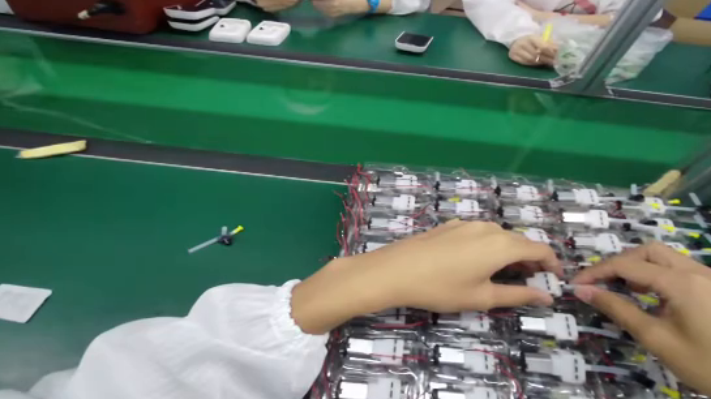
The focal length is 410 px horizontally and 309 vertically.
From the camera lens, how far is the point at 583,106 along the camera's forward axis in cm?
71.8

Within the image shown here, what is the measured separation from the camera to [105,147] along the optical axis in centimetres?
52.0

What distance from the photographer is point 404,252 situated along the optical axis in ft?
0.896

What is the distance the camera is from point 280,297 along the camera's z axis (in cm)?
27.5

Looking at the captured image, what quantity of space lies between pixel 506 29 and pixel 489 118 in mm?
253

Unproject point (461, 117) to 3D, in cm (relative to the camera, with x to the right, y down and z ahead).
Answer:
(24.8, -25.4, 91.8)

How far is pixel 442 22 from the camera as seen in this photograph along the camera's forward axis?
0.942 meters

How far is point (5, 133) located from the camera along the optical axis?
509 mm

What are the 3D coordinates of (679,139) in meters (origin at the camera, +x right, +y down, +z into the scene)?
(0.619, -0.149, 0.736)

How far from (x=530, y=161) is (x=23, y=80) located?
124.8 cm

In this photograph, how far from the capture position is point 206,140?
1.118 meters

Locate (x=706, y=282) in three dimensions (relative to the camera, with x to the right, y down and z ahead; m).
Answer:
(0.197, 0.061, 0.232)

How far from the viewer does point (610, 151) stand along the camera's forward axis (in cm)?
76.9

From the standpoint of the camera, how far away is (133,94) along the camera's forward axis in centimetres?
96.7

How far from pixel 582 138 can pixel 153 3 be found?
887 millimetres
